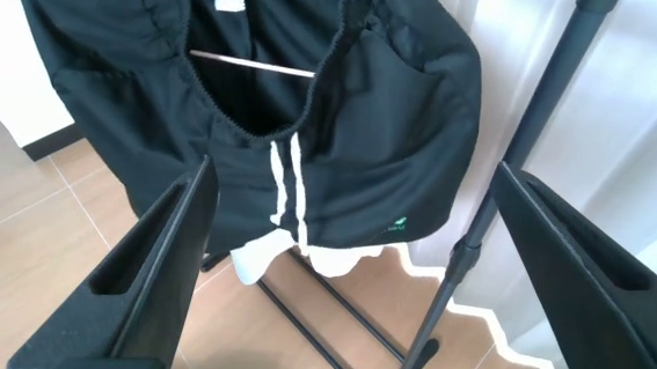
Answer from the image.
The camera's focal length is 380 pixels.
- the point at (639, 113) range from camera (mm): 586
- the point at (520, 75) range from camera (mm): 710
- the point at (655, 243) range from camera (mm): 662
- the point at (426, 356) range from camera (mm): 1064
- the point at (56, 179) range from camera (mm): 1594
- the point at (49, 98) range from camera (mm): 1640
